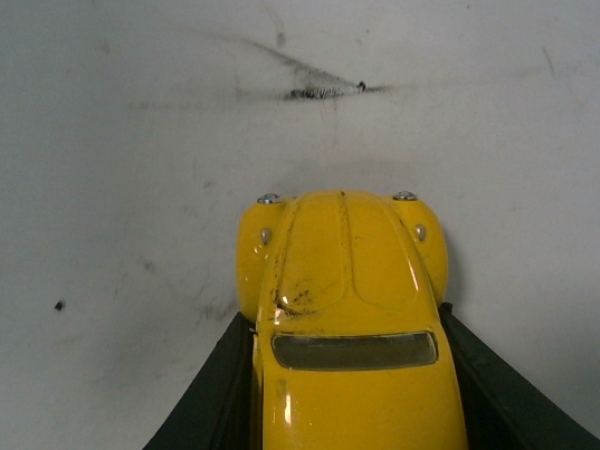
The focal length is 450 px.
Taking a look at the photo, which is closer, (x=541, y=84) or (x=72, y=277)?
(x=72, y=277)

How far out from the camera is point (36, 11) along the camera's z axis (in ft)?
0.427

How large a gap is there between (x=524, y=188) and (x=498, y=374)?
2.49 inches

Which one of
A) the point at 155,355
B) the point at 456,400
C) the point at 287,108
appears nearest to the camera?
the point at 456,400

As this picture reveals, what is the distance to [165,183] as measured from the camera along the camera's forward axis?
117mm

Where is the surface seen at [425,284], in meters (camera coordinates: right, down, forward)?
(0.025, 0.012, 0.089)

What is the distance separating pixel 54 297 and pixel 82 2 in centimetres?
8.9

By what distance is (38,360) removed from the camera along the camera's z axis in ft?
0.334

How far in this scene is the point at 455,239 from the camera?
118mm

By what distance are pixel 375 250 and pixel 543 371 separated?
0.183 ft

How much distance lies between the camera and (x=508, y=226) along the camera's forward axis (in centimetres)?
11.9

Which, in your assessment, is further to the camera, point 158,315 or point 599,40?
point 599,40

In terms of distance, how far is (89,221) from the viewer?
0.112 metres

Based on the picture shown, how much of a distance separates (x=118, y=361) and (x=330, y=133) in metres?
0.080

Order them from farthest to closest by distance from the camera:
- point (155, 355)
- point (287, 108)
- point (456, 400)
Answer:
point (287, 108) → point (155, 355) → point (456, 400)

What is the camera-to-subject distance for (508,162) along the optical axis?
0.124 meters

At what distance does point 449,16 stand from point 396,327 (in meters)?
0.103

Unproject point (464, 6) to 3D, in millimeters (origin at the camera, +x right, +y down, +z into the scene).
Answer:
(51, -68, 139)

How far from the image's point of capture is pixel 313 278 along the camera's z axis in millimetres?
87

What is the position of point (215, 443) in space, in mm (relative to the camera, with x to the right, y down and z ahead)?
(-12, 32, 64)

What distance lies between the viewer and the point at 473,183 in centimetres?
12.2

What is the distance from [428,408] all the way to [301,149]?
7.3cm

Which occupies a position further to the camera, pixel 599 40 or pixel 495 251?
pixel 599 40
